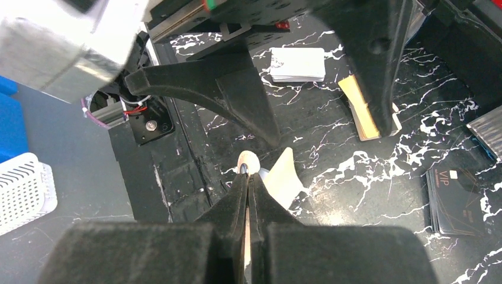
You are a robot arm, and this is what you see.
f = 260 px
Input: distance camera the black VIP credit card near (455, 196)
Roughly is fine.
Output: about 34 cm
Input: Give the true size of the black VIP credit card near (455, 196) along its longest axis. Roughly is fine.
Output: about 9 cm
